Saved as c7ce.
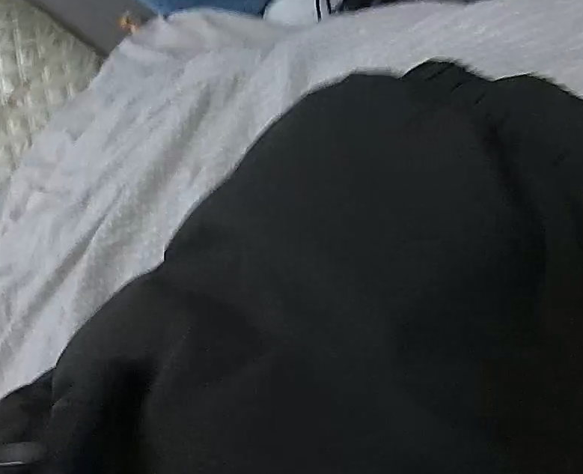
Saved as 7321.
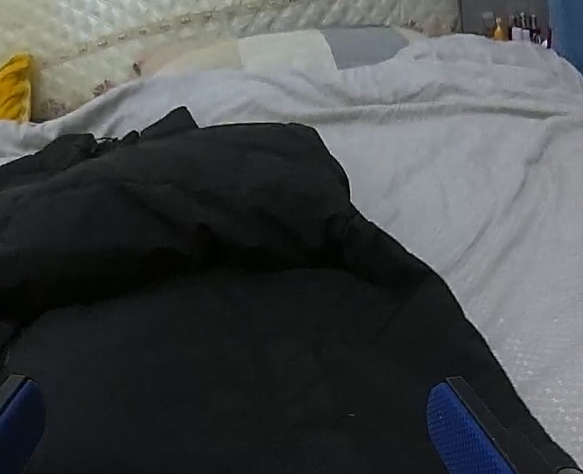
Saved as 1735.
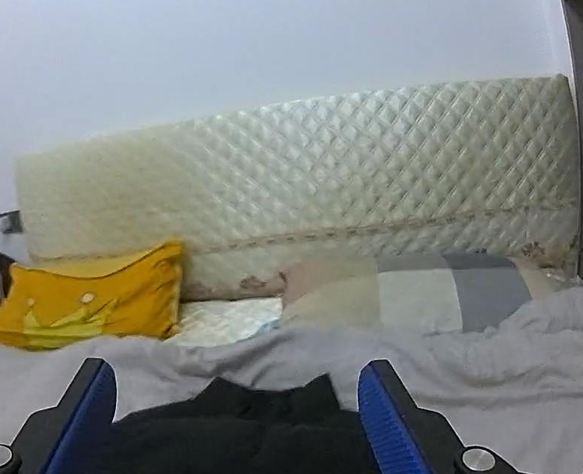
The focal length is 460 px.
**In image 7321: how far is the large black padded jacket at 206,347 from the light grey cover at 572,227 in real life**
Taking depth into account, the light grey cover at 572,227 and the large black padded jacket at 206,347 are 33.0cm apart.

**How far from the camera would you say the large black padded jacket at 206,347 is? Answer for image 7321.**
The camera's distance to the large black padded jacket at 206,347 comes out to 24.0cm.

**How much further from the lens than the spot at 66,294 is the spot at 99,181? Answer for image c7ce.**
The depth of the spot at 99,181 exceeds that of the spot at 66,294 by 6.8cm.

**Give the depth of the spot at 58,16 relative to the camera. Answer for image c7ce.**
The distance between the lens and the spot at 58,16 is 75.2cm.

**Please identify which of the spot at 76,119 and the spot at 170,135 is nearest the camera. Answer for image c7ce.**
Of the spot at 76,119 and the spot at 170,135, nearest the camera position is the spot at 170,135.

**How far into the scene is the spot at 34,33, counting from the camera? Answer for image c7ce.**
The spot at 34,33 is at a depth of 72.5cm.

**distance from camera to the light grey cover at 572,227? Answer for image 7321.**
The scene depth at the light grey cover at 572,227 is 35.8cm.

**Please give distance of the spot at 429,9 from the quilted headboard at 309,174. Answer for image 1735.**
The spot at 429,9 and the quilted headboard at 309,174 are 57.6cm apart.

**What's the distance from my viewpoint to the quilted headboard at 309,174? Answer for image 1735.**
Seen from the camera, the quilted headboard at 309,174 lies at a depth of 118.9cm.

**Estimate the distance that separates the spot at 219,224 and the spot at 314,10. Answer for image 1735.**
Going straight from the spot at 219,224 to the spot at 314,10 covers 65.0cm.

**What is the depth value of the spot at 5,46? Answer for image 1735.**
Relative to the camera, the spot at 5,46 sits at a depth of 126.1cm.

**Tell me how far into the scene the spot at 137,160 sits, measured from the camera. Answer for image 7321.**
Along the camera's viewing axis, the spot at 137,160 is 32.2cm out.

